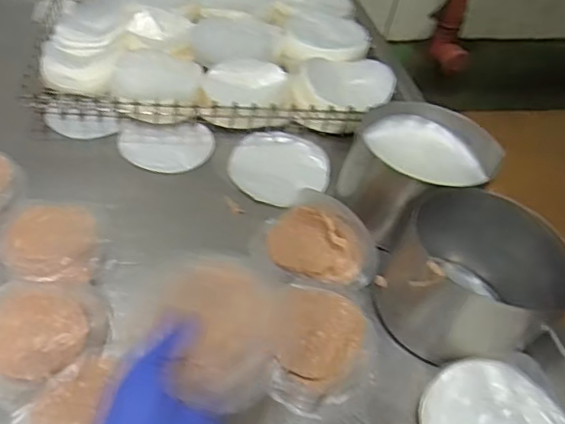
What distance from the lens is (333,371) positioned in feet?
1.55

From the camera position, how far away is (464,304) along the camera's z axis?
0.52m

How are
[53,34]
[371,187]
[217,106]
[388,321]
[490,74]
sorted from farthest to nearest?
[490,74]
[53,34]
[217,106]
[371,187]
[388,321]

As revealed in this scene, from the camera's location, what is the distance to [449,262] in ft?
1.96

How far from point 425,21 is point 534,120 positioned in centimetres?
55.1

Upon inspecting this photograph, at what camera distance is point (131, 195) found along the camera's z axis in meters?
0.63

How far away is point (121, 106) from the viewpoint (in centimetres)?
66.5

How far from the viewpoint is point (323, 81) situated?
2.498 ft

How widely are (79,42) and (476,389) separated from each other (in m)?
0.70

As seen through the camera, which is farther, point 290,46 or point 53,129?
point 290,46

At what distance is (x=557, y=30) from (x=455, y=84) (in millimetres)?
391

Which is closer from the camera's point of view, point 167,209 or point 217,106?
point 167,209

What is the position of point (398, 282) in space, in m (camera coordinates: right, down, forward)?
(0.109, 0.069, 0.544)

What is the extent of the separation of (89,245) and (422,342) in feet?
1.12

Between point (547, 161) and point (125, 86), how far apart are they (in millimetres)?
1679

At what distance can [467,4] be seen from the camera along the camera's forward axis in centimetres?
219.9

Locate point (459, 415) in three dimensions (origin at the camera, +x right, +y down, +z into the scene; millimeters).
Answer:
(144, 170, 468)

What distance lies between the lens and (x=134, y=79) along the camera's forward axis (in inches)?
28.40

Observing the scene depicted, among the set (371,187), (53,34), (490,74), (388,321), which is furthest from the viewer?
(490,74)

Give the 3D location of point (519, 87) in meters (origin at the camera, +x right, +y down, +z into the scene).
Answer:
(0.914, -0.486, 2.368)

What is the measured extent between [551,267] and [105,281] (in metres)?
0.42

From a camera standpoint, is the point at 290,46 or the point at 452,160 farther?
the point at 290,46

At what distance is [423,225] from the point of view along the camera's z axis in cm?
59.2
